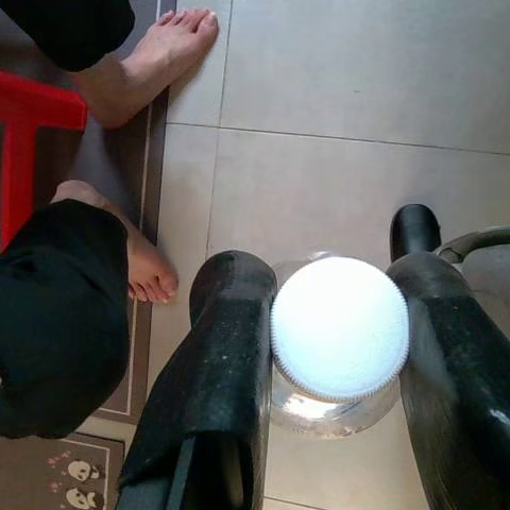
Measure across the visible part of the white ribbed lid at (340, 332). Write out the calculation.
True size ~ 2.8 cm
Edge pixels: (340, 257), (340, 401)
Size in the image = 401 - 257 = 144 px
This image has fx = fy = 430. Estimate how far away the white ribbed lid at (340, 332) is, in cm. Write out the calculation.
Depth = focal length * true size / size in the image = 430 * 2.8 / 144 = 8.4 cm
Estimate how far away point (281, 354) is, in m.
0.08
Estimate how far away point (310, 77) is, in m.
0.63
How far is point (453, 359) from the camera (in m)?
0.06
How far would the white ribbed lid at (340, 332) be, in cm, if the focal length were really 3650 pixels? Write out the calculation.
Depth = focal length * true size / size in the image = 3650 * 2.8 / 144 = 71.0 cm
